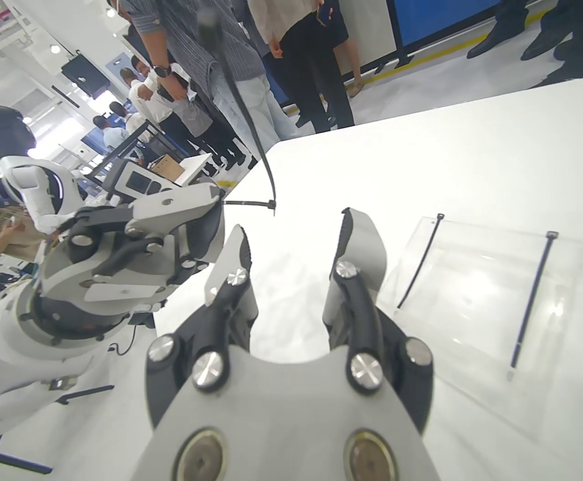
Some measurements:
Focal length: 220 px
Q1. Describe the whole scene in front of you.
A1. Your open two-fingered gripper is over a white surface, with a clear flat sheet or tray and thin black cable ties on the right. Another robotic gripper is at the left, near a black strip that looks like a cable tie. People are standing in a bright indoor space in the background.

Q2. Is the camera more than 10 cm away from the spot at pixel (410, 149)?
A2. Yes.

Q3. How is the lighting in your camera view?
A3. The scene is brightly lit, with the white surface looking washed out in places.

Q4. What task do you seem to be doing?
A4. Handling black cable ties

